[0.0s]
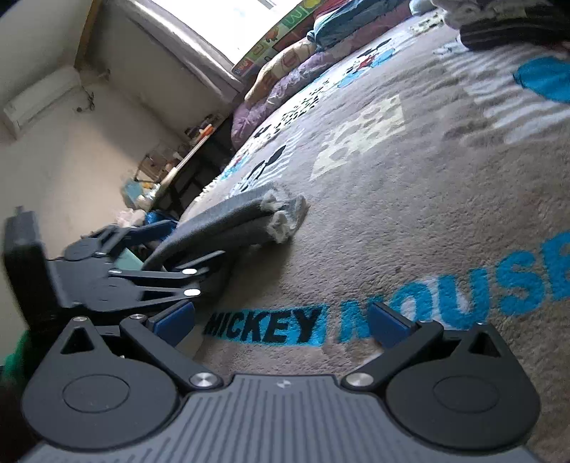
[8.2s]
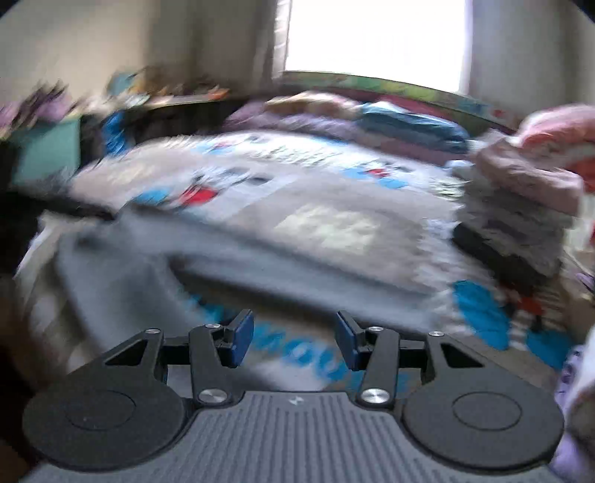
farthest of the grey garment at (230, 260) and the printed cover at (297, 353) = grey garment
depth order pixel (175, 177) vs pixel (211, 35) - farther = pixel (211, 35)
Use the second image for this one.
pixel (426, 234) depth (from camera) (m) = 0.404
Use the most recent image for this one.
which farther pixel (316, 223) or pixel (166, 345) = pixel (316, 223)
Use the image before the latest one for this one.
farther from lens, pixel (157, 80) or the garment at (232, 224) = pixel (157, 80)
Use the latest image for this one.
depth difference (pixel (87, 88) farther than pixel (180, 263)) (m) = 0.736
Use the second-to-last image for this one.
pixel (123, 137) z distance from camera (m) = 1.827
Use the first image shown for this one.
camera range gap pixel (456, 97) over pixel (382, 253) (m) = 0.028
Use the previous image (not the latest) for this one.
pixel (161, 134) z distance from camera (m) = 2.075
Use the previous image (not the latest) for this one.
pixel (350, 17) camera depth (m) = 0.811
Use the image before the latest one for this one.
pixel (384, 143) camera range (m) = 0.239
